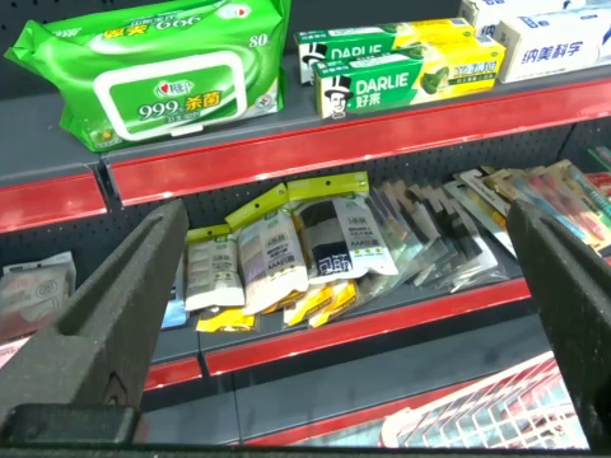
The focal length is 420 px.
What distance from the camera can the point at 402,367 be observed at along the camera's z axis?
98.5cm

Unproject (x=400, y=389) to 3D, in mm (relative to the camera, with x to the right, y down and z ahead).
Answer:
(218, 371, 956)

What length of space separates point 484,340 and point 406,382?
0.223 meters

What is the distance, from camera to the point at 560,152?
2.963ft

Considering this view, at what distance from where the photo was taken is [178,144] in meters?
0.379

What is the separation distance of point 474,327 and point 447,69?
80.6cm

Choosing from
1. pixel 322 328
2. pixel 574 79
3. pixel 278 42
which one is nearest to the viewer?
pixel 278 42

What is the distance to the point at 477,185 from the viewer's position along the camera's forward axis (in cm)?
84.2

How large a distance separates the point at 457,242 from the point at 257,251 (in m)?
0.351

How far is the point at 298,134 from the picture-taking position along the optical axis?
39.0 centimetres

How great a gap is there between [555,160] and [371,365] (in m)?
0.630

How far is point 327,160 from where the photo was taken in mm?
402

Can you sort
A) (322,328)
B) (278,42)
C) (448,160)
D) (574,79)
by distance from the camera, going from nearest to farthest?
(278,42), (574,79), (322,328), (448,160)

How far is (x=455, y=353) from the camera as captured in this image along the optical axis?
998 mm

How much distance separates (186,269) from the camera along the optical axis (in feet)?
2.404

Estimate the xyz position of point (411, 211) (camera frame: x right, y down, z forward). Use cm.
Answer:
(19.9, -3.2, 77.8)

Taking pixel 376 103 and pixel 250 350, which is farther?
pixel 250 350

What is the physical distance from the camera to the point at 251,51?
340mm

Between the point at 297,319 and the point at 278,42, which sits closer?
the point at 278,42

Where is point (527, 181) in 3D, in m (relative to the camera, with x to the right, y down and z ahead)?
(0.454, -0.097, 0.843)

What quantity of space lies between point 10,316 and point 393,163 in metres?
0.730

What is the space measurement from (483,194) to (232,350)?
1.841 feet

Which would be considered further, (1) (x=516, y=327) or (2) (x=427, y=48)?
(1) (x=516, y=327)
